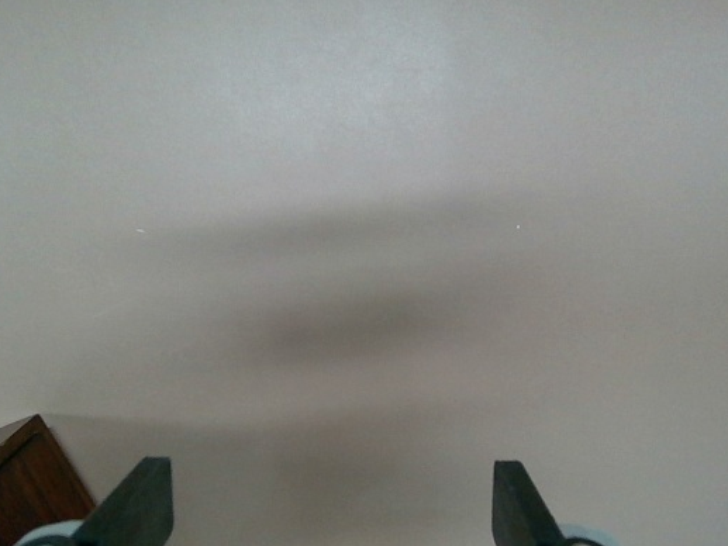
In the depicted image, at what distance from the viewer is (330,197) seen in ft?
1.561

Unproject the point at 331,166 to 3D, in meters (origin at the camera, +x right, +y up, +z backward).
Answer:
(-0.028, 0.091, -0.469)

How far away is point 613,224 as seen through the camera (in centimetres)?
48.9

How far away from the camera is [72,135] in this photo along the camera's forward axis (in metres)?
0.456

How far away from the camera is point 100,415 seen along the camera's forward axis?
1.707 feet

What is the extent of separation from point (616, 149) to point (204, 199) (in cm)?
36.1

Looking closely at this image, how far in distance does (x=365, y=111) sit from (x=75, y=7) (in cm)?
24.4

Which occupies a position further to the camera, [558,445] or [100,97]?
[558,445]

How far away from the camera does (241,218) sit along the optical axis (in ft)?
1.568

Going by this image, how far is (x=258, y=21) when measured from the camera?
438 mm

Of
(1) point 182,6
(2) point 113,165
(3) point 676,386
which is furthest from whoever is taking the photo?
(3) point 676,386

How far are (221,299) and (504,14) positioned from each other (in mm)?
343

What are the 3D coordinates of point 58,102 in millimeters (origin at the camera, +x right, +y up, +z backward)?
(-252, 141, -449)

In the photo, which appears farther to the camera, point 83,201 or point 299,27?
point 83,201

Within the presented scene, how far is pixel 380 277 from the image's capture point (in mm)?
495

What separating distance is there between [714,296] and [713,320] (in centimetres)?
2.4

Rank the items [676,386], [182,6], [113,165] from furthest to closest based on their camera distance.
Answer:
[676,386], [113,165], [182,6]

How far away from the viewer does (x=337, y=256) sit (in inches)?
19.25

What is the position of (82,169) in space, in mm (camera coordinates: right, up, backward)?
(-239, 88, -463)

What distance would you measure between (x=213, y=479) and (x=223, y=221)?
25.8 cm

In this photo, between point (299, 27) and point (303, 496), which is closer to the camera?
point (299, 27)

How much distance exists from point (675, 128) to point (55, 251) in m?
0.553

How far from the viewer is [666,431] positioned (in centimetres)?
54.4
